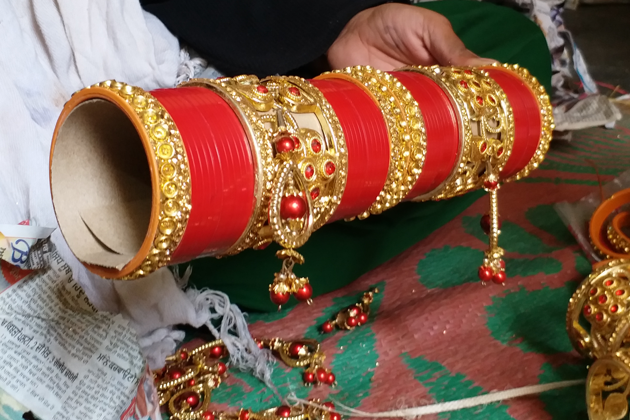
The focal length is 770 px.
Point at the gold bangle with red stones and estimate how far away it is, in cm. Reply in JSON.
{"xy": [627, 307], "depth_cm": 39.1}
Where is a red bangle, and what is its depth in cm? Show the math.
Pixel: (212, 169)
Endpoints: (202, 87), (222, 250)
Span in the image = √((222 − 202)² + (250 − 87)²) = 164 px
Actual span ≈ 6.5 cm
Depth = focal length × actual span ÷ span in the image = 770 × 6.5 ÷ 164 = 30.5 cm
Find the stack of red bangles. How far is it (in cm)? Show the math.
Pixel: (280, 161)
Endpoints: (54, 192), (550, 121)
Span in the image = √((550 − 54)² + (192 − 121)²) = 501 px
Actual span ≈ 21.3 cm
Depth = focal length × actual span ÷ span in the image = 770 × 21.3 ÷ 501 = 32.7 cm
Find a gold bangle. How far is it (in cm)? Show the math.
Pixel: (395, 129)
Endpoints: (377, 69), (407, 192)
Span in the image = √((407 − 377)² + (192 − 69)²) = 127 px
Actual span ≈ 6.1 cm
Depth = focal length × actual span ÷ span in the image = 770 × 6.1 ÷ 127 = 37.0 cm
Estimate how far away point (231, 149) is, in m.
0.304
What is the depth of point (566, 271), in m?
0.520
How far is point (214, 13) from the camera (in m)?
0.510
